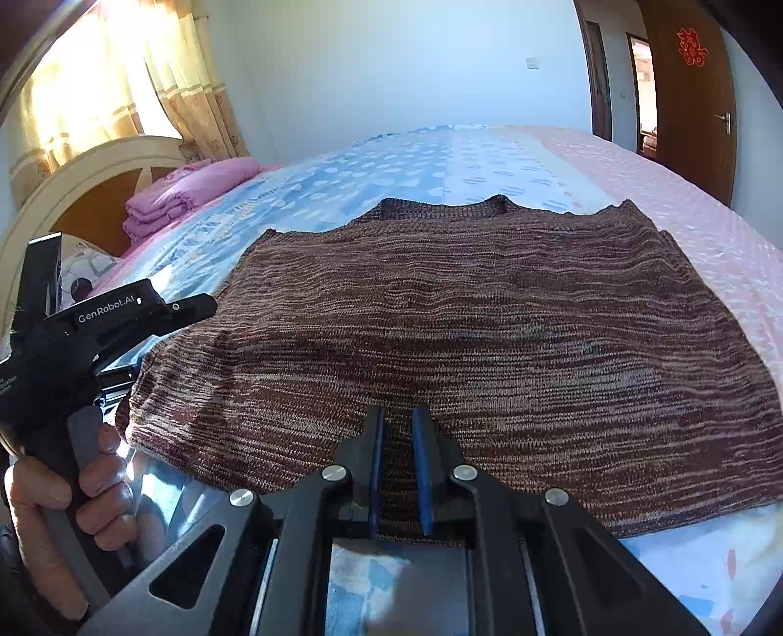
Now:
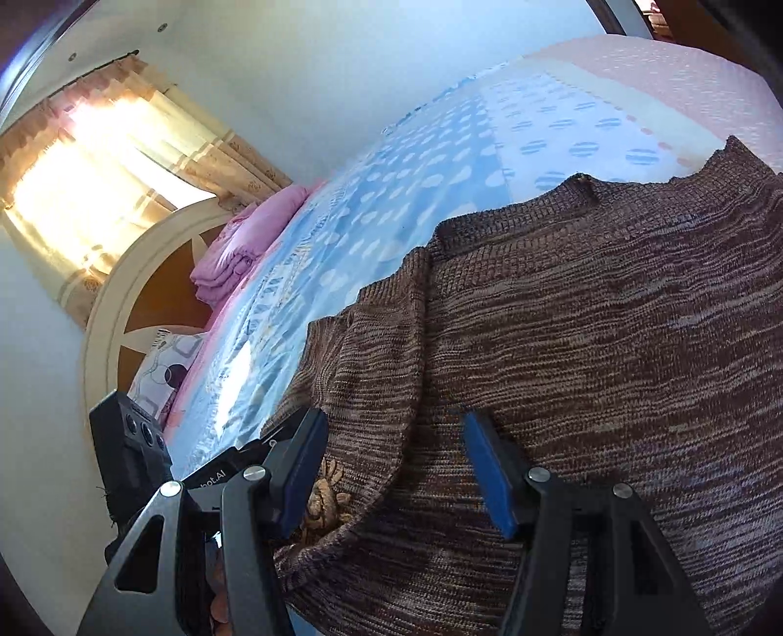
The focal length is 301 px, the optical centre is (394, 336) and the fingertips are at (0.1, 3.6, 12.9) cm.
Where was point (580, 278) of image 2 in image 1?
[477, 240]
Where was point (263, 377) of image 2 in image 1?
[182, 287]
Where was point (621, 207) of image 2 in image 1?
[520, 216]
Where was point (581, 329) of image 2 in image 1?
[471, 260]
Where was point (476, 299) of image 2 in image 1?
[401, 238]
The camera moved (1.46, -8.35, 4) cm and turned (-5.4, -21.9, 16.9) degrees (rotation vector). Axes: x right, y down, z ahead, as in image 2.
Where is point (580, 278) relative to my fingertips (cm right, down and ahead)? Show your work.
In image 1: (477, 240)
Lens distortion: significant, but it mostly cancels in the depth
With the camera's turn undone = (477, 240) rotated by (5.4, 21.9, -16.9) degrees = (581, 141)
Shift in y = 141 - 278 = -137 px
Pixels from centre = 141 - 336 = -195 px
Depth = (focal length * move down - pixels from centre * move ahead) / shift = (301 * (-8.35) - (-195) * 4) / (-137) = (-2513.35 - (-780)) / (-137) = -1733.35 / (-137) = 12.7 cm
Right of the camera ≈ 9.2 cm
Down from the camera ≈ -2.9 cm
Offset = (right, down, depth) - fingertips = (9.2, -2.9, 12.7) - (0.1, 3.6, 12.9) = (9.1, -6.5, -0.2) cm
Between the fingers? no
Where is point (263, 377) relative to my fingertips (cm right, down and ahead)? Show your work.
In image 1: (182, 287)
Lens distortion: significant, but it mostly cancels in the depth
With the camera's turn undone = (182, 287) rotated by (5.4, 21.9, -16.9) degrees = (313, 307)
Shift in y = 307 - 377 = -70 px
Pixels from centre = 307 - 336 = -29 px
Depth = (focal length * move down - pixels from centre * move ahead) / shift = (301 * (-8.35) - (-29) * 4) / (-70) = (-2513.35 - (-116)) / (-70) = -2397.35 / (-70) = 34.2 cm
Right of the camera ≈ -16.0 cm
Down from the camera ≈ 5.0 cm
Offset = (right, down, depth) - fingertips = (-16.0, 5.0, 34.2) - (0.1, 3.6, 12.9) = (-16.1, 1.4, 21.3) cm
Between the fingers? no
